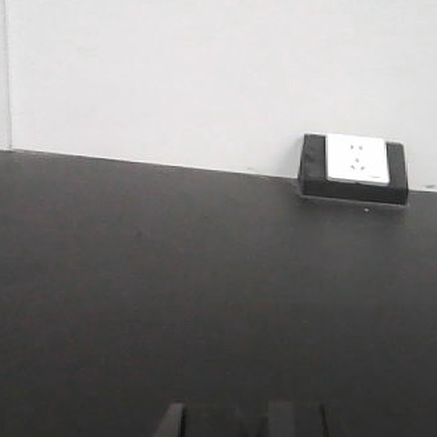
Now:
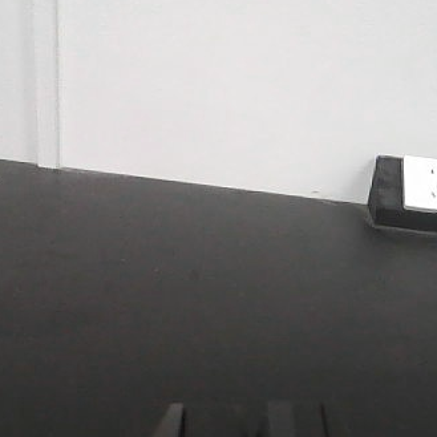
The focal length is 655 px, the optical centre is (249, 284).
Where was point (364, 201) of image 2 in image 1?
[294, 175]
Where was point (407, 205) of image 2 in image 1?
[330, 176]
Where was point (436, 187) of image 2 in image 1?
[355, 161]
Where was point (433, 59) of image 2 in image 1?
[349, 46]
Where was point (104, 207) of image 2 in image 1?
[55, 183]
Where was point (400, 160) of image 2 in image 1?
[323, 137]
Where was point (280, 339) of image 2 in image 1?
[215, 283]
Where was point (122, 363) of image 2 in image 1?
[79, 302]
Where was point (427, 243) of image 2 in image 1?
[347, 209]
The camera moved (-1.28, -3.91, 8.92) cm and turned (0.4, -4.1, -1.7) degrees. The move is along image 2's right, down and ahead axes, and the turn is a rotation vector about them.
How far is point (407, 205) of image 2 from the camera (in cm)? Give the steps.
Same point in image 1: (330, 176)
Lens distortion: small
Corrected for the turn = (330, 176) rotated by (-0.4, 4.1, 1.7) degrees = (381, 183)
Disparity in x = 381 - 407 = -26 px
Pixels from centre = 381 - 249 = 132 px
Depth = (focal length × move right - pixels from centre × move ahead) / disparity = (655 × (-1.28) - 132 × 8.92) / (-26) = (-838.4 - 1177.44) / (-26) = -2015.84 / (-26) = 77.5 cm
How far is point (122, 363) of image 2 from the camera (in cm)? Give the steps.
Same point in image 1: (79, 302)
Lens distortion: small
Corrected for the turn = (79, 302) rotated by (-0.4, 4.1, 1.7) degrees = (128, 302)
Disparity in y = 302 - 363 = -61 px
Pixels from centre = 302 - 284 = 18 px
Depth = (focal length × move down - pixels from centre × move ahead) / disparity = (655 × (-3.91) - 18 × 8.92) / (-61) = (-2561.05 - 160.56) / (-61) = -2721.61 / (-61) = 44.6 cm
